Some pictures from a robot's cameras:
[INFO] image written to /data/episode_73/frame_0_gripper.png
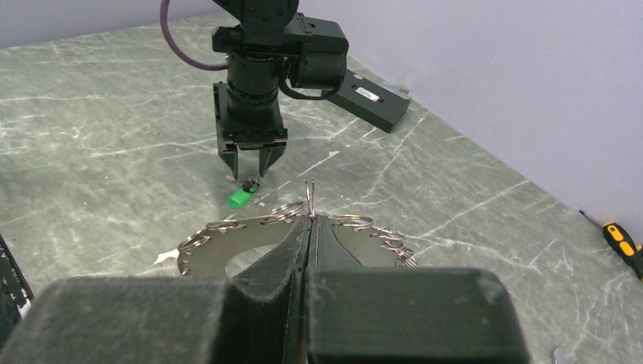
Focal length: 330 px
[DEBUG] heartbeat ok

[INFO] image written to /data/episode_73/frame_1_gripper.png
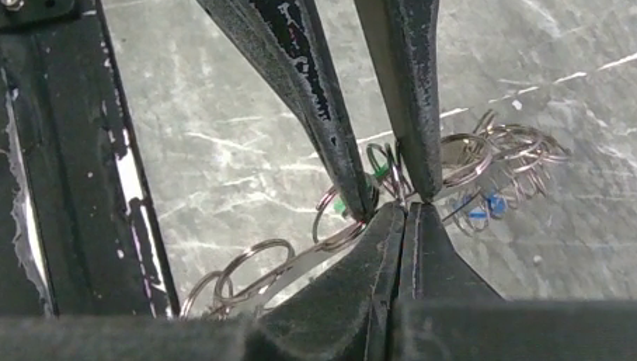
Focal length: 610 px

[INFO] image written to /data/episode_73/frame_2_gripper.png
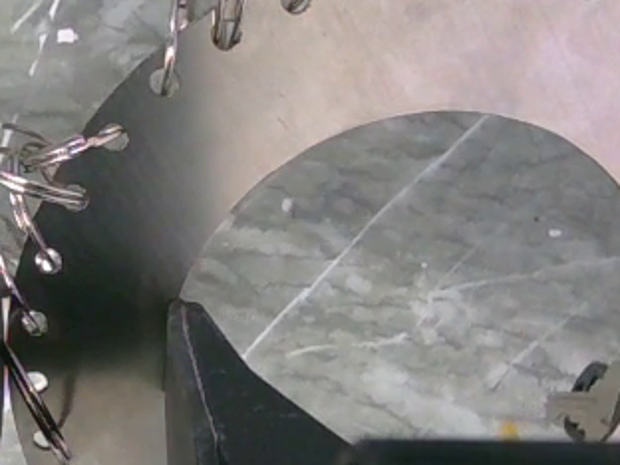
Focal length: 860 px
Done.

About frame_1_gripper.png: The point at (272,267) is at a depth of 399mm.
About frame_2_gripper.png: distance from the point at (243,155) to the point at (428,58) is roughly 32mm
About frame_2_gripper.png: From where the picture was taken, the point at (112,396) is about 143mm away.
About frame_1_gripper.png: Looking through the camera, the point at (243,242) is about 403mm away.
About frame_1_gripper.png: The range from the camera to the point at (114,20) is 441mm.
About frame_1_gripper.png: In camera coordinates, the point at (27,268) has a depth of 397mm.
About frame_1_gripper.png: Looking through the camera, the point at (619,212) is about 404mm away.
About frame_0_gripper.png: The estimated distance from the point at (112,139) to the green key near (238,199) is 212mm.
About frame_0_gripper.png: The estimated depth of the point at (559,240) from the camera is 553mm.
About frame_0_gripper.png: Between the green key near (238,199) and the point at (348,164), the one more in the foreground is the green key near (238,199).
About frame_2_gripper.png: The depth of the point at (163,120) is 129mm.
